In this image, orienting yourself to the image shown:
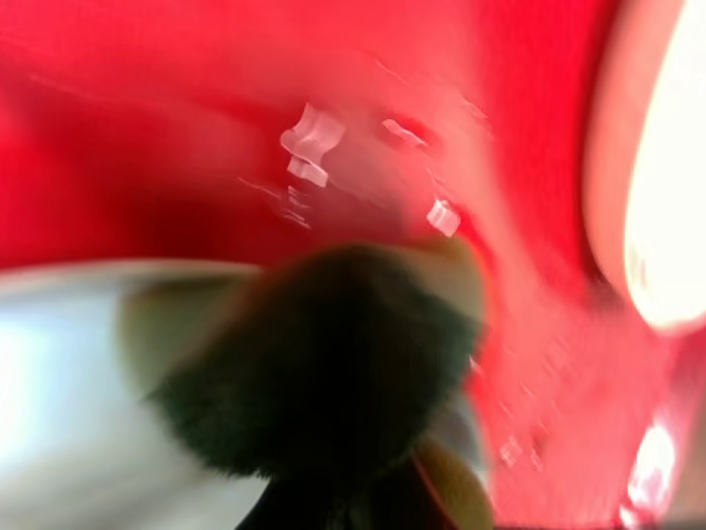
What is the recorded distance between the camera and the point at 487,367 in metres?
0.149

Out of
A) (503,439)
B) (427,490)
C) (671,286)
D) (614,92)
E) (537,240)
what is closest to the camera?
(427,490)

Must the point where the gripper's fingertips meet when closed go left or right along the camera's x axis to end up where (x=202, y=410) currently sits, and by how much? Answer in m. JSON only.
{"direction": "left", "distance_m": 0.026}

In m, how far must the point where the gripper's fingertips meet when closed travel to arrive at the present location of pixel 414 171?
0.058

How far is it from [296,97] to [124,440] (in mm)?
70

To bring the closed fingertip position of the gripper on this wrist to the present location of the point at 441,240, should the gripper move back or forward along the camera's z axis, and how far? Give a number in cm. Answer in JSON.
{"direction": "forward", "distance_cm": 2.5}

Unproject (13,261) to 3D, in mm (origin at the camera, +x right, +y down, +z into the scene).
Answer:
(-49, -1, 68)

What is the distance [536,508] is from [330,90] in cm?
19.4

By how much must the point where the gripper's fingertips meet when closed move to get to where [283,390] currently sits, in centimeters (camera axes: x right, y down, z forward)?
(-1.1, -1.3, -1.4)

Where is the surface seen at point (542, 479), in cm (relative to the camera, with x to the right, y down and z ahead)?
(7.9, 8.9, 19.7)

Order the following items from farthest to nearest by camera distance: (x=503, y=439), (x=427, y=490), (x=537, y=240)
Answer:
(x=503, y=439) > (x=537, y=240) > (x=427, y=490)

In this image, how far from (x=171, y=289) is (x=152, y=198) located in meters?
0.016

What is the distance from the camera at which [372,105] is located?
0.097 m

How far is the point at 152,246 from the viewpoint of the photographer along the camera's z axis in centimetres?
7.9

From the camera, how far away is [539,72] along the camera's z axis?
0.408 feet

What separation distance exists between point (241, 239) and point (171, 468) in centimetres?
4.7

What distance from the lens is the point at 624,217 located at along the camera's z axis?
0.132 m

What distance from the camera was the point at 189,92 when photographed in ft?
0.249

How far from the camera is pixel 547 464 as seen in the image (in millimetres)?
197

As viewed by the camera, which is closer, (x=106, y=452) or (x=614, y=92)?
(x=106, y=452)

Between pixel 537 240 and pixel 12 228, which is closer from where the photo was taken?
pixel 12 228

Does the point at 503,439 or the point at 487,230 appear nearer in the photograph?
the point at 487,230

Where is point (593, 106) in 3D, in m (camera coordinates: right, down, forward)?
(0.069, -0.046, 0.137)

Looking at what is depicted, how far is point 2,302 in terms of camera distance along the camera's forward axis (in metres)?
0.068

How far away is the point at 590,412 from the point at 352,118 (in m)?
0.181

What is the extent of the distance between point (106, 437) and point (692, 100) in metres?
0.186

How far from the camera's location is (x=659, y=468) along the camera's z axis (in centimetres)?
29.5
